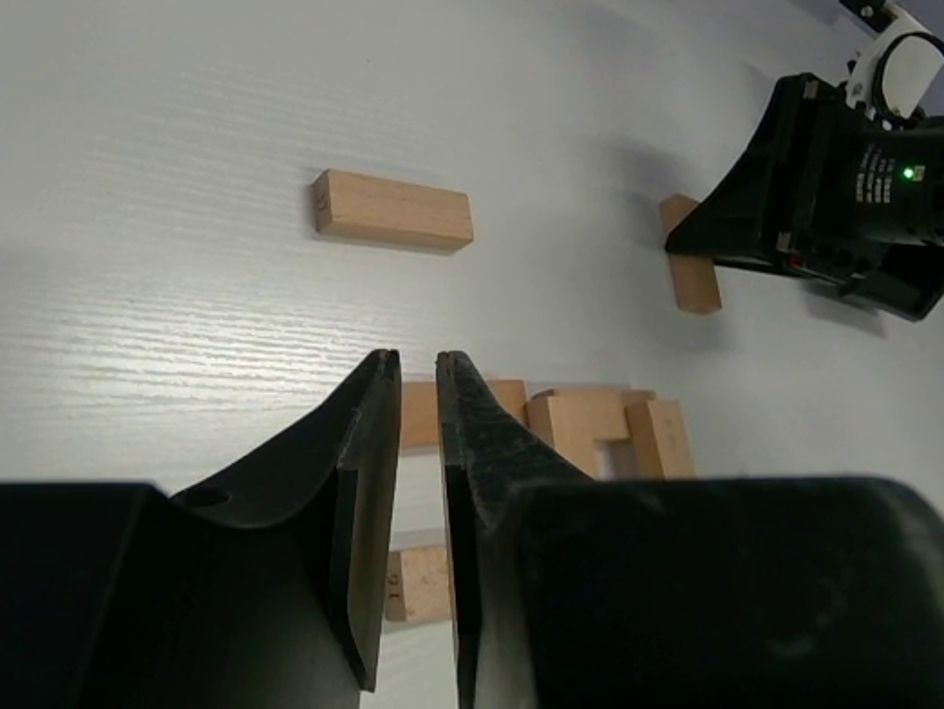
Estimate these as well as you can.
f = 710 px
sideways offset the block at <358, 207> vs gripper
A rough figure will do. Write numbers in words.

left twenty-nine millimetres

